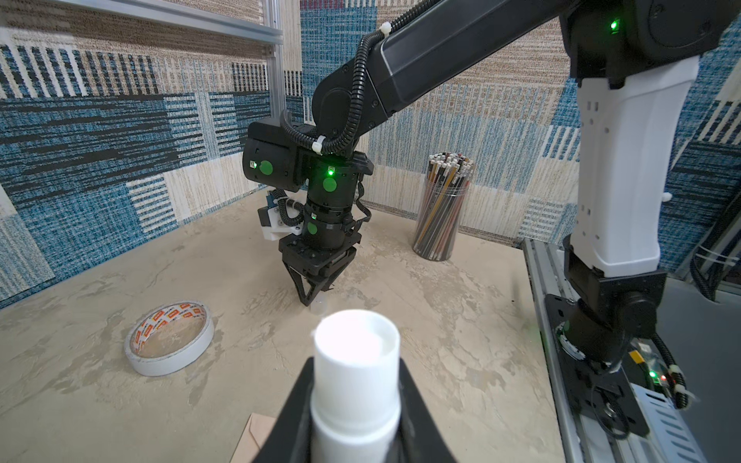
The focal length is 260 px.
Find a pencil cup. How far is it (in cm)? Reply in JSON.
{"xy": [444, 198], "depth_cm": 47.4}
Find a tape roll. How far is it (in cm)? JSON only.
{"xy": [160, 365], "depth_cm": 29.6}
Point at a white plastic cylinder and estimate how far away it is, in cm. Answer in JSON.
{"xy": [356, 404], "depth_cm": 6.0}
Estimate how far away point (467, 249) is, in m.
0.575
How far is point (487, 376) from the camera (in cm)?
32.8
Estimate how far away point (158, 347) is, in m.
0.331
